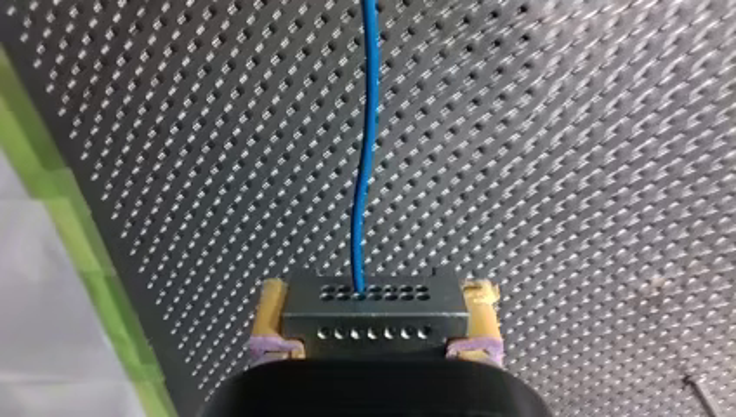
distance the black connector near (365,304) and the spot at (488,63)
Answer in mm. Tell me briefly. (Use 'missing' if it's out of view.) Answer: Roughly 315 mm in a straight line.
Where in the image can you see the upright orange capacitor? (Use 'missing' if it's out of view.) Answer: missing
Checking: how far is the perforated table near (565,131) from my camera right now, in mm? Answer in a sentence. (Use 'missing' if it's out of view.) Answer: The camera is 406 mm from the perforated table near (565,131).
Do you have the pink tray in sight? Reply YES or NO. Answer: NO
